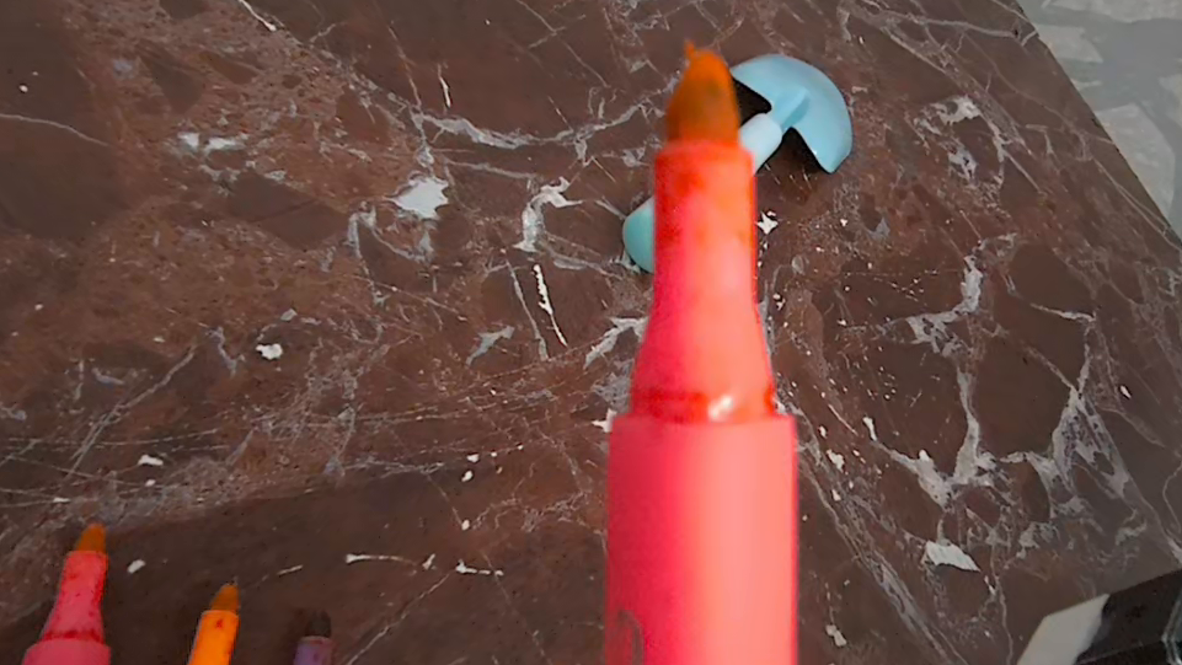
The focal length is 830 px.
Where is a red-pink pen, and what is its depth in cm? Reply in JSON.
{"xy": [699, 648], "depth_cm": 5.9}
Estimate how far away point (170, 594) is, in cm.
20.1
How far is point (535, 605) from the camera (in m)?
0.244
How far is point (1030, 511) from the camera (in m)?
0.378
